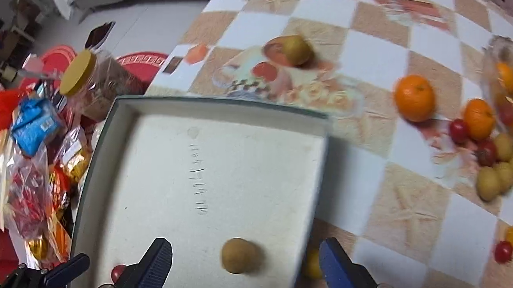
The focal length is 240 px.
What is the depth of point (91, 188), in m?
0.210
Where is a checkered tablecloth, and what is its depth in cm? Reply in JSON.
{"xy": [379, 18], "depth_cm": 18.8}
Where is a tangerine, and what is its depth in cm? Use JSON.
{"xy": [415, 97], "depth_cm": 13.9}
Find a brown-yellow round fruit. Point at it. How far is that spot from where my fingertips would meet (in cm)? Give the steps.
Where the fingertips would meet: at (246, 245), depth ≈ 12.9 cm
Brown-yellow round fruit: at (237, 255), depth ≈ 15.7 cm
Forward = object depth − fingertip depth = 15.7 − 12.9 = 2.8 cm
Right of the fingertips ≈ -0.6 cm
Down from the fingertips ≈ 1.5 cm
Straight-line distance = √(forward² + right² + down²) = √(2.8² + (-0.6)² + 1.5²) = 3.2 cm
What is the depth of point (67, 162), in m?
0.423
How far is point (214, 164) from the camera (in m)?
0.200
